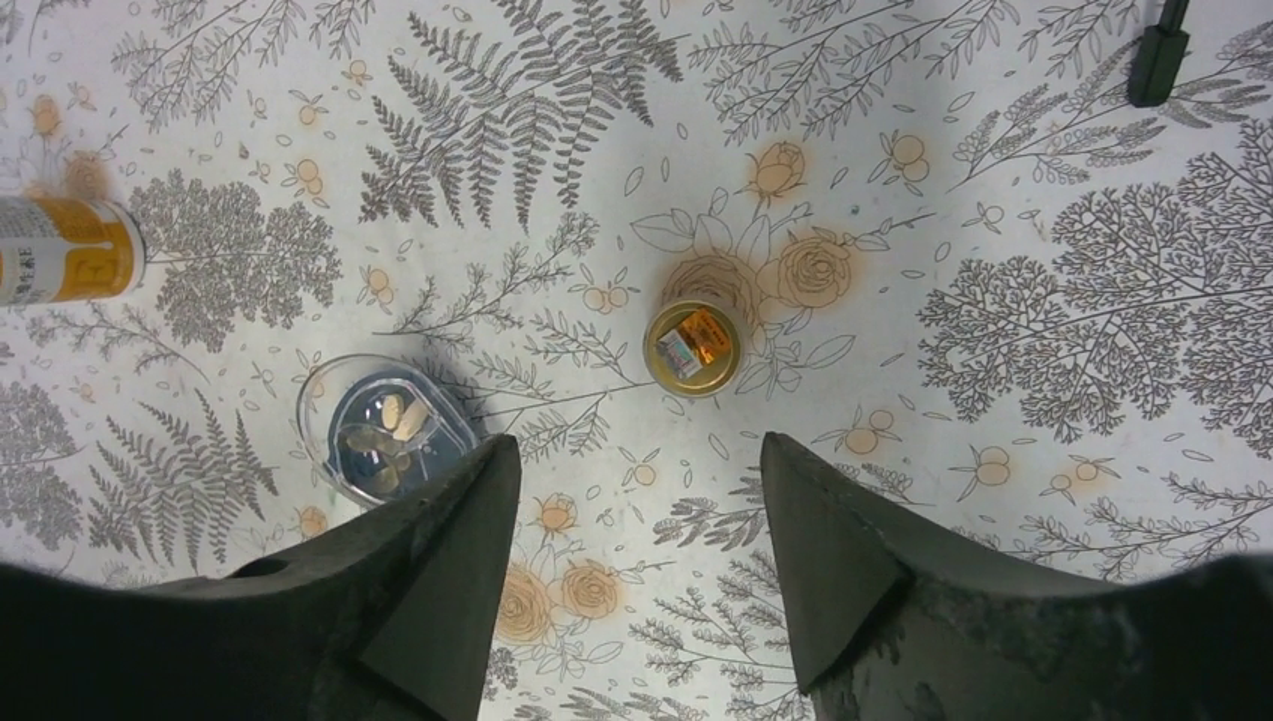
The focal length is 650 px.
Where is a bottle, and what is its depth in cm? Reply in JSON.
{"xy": [72, 251], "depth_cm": 30.0}
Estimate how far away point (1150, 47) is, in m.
0.19
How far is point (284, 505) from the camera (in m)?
0.34
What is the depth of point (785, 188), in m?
0.24
